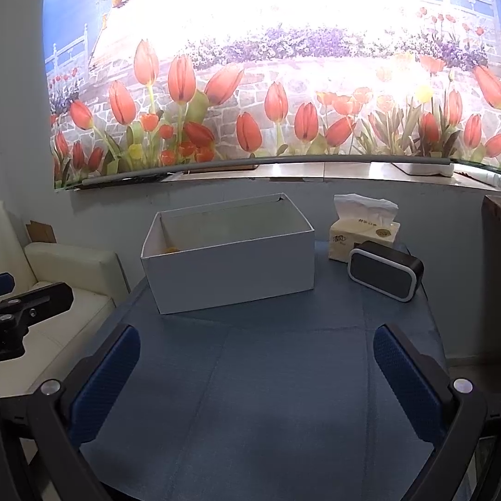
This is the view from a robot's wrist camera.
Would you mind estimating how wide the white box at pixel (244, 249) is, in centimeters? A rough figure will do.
28 cm
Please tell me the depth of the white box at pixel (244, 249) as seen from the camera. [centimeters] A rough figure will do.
44 cm
